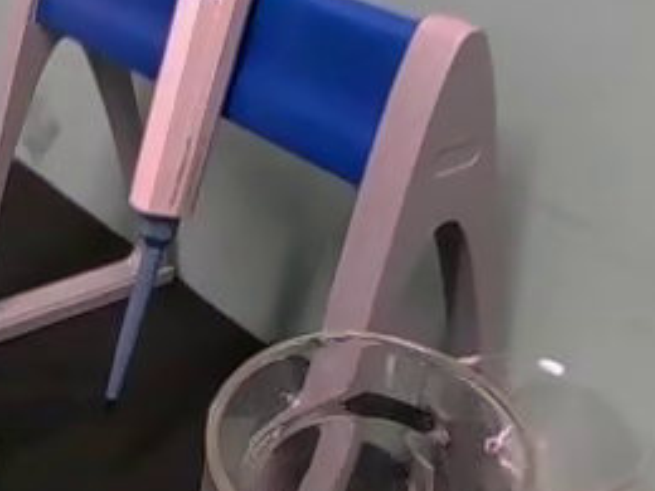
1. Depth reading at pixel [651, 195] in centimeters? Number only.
41.9
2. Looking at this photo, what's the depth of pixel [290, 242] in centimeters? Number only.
61.0
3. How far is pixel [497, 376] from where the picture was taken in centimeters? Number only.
45.6
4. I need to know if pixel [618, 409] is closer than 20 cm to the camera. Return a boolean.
False
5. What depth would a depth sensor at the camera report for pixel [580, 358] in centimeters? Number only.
47.0
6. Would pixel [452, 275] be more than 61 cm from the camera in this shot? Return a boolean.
False
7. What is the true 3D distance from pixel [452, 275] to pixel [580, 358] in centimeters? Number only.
8.0
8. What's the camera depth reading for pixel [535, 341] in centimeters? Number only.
48.7
